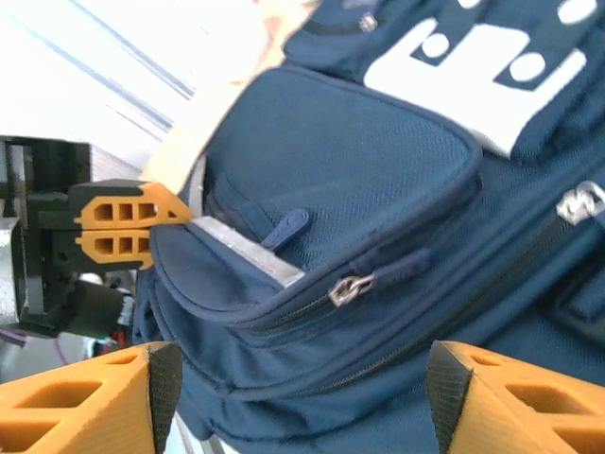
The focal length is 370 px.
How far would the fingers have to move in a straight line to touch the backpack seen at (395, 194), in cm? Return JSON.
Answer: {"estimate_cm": 10}
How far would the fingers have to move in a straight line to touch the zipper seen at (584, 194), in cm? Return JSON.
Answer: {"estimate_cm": 13}
